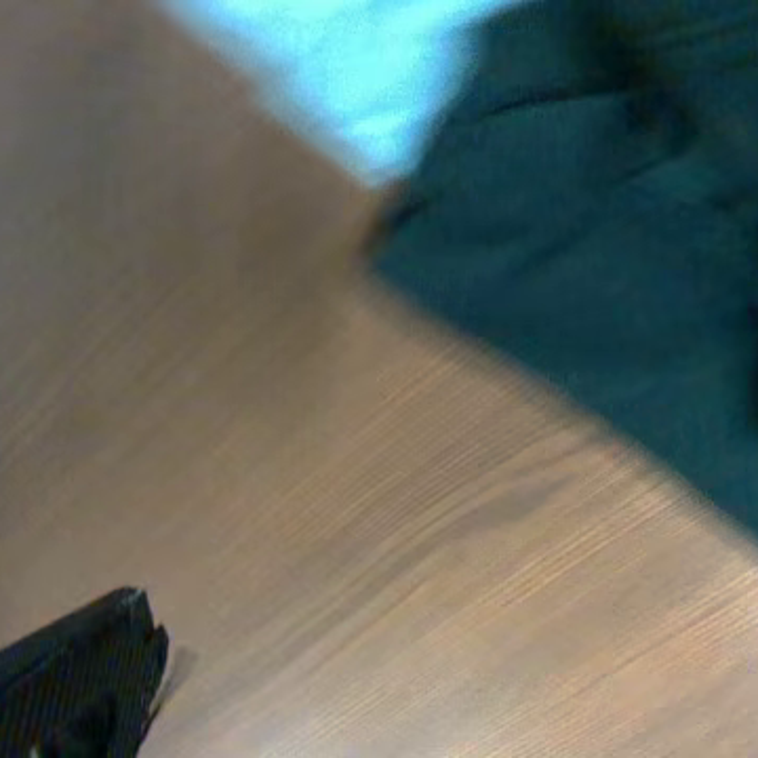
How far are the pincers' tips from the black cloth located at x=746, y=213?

The gap is 7.4 in.

